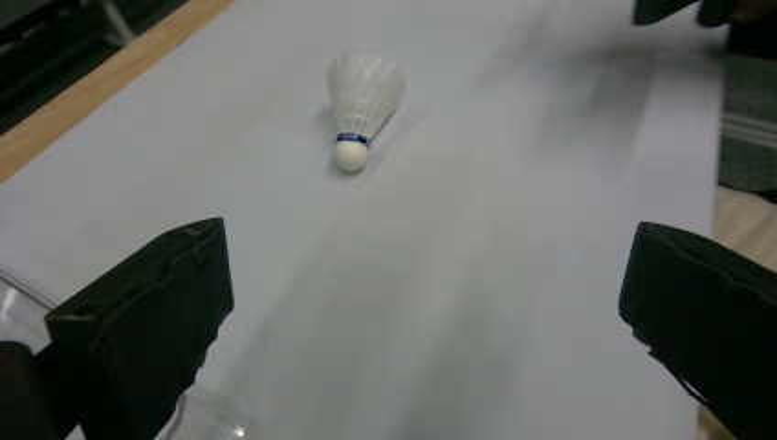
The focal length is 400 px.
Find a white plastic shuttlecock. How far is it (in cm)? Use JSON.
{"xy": [365, 77], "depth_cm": 28.6}
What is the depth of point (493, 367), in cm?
21.4
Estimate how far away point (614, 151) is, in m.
0.291
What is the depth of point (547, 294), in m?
0.235
